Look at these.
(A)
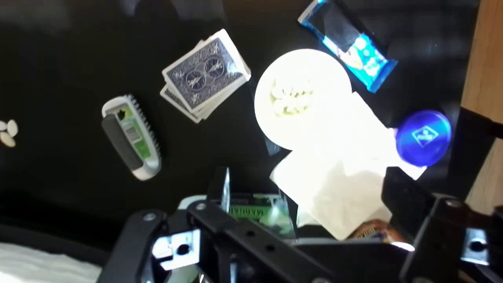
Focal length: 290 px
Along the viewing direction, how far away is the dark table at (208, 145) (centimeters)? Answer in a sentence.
As far as I can tell, the dark table at (208, 145) is 40.9 centimetres from the camera.
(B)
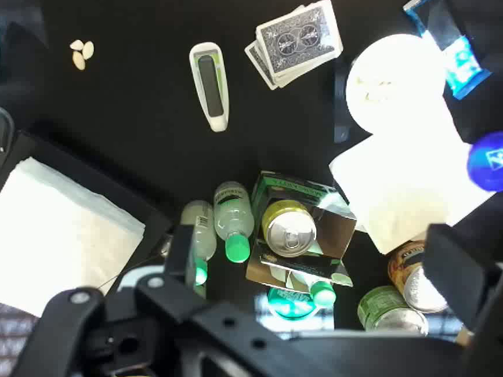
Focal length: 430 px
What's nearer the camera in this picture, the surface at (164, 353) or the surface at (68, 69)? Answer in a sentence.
Of the two, the surface at (164, 353) and the surface at (68, 69), the one nearest the camera is the surface at (164, 353).
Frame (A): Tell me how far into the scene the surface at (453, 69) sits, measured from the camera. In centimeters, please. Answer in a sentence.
The range from the camera to the surface at (453, 69) is 40.7 centimetres.
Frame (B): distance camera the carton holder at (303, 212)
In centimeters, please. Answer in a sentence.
Seen from the camera, the carton holder at (303, 212) lies at a depth of 50.6 centimetres.
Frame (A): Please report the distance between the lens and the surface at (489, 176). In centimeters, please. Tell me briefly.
The surface at (489, 176) sits 125.0 centimetres from the camera.
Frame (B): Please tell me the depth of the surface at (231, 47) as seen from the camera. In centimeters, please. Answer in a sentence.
The range from the camera to the surface at (231, 47) is 53.2 centimetres.
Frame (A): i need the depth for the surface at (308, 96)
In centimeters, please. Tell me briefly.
The scene depth at the surface at (308, 96) is 38.8 centimetres.
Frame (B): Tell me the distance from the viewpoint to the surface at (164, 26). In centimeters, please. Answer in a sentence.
Along the camera's viewing axis, the surface at (164, 26) is 51.7 centimetres out.
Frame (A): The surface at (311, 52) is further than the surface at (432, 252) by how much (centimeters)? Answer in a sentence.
The front-to-back separation from the surface at (432, 252) back to the surface at (311, 52) is 28.9 centimetres.
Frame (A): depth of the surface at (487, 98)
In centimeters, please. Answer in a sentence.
Looking through the camera, the surface at (487, 98) is about 112.9 centimetres away.
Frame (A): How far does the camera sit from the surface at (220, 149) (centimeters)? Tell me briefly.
The scene depth at the surface at (220, 149) is 41.3 centimetres.
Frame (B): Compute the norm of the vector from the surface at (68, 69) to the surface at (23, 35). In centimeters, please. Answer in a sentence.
The surface at (68, 69) and the surface at (23, 35) sit about 6.2 centimetres from each other.
